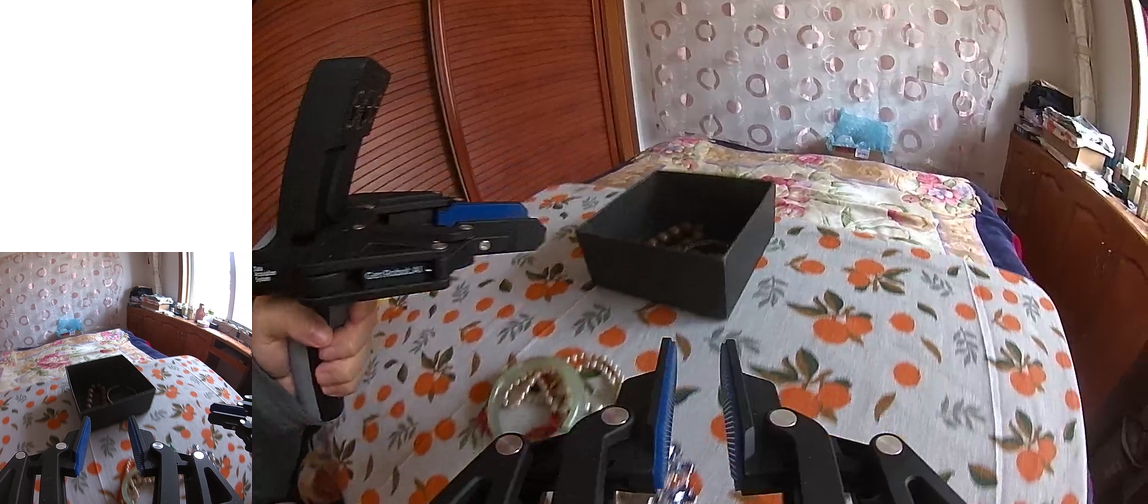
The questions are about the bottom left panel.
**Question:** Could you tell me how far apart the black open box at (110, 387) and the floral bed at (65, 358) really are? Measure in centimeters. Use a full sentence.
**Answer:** The segment joining the black open box at (110, 387) and the floral bed at (65, 358) has a length of 84.2 centimetres.

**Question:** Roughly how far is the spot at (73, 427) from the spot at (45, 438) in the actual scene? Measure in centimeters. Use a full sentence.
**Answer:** Between the spot at (73, 427) and the spot at (45, 438), the distance is 5.3 centimetres.

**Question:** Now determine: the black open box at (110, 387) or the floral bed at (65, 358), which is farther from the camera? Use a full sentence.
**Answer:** Comparing the floral bed at (65, 358) and the black open box at (110, 387), the more distant object is the floral bed.

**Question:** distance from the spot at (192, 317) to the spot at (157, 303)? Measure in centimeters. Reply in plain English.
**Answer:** Straight-line distance, the spot at (192, 317) to the spot at (157, 303): 48.1 centimetres.

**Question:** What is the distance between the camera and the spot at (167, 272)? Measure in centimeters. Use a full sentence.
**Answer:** The range from the camera to the spot at (167, 272) is 159.1 centimetres.

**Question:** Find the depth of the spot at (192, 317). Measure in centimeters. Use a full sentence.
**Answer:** The distance between the lens and the spot at (192, 317) is 147.6 centimetres.

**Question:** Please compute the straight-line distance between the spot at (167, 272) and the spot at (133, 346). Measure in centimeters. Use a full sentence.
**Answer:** The actual distance between the spot at (167, 272) and the spot at (133, 346) is close to 148.9 centimetres.

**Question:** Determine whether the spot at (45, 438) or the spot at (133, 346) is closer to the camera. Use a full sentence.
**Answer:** Of the spot at (45, 438) and the spot at (133, 346), the shallower in depth is the spot at (45, 438).

